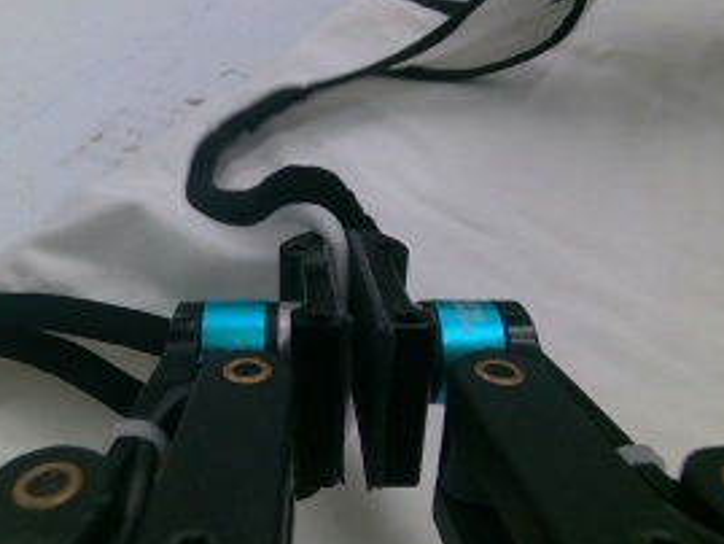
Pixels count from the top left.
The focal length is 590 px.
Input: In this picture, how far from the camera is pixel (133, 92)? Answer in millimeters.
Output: Approx. 276 mm
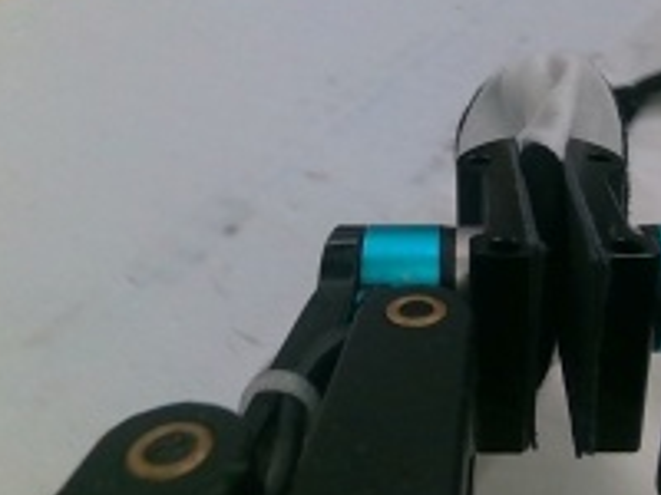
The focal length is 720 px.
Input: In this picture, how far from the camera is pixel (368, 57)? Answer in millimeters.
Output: Approx. 286 mm
